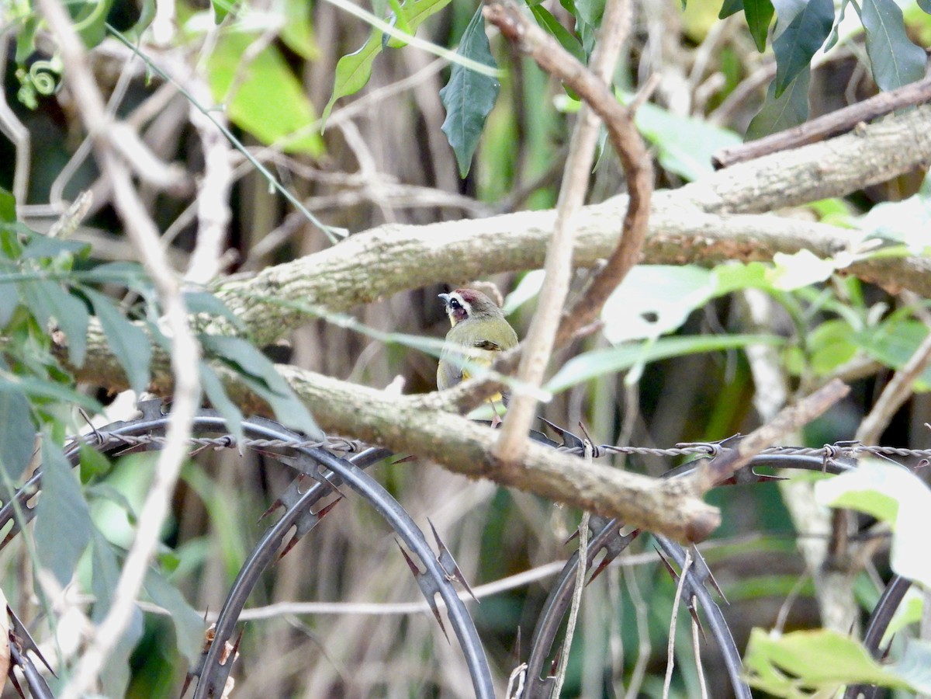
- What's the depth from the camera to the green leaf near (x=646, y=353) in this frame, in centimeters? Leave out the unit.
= 70.1
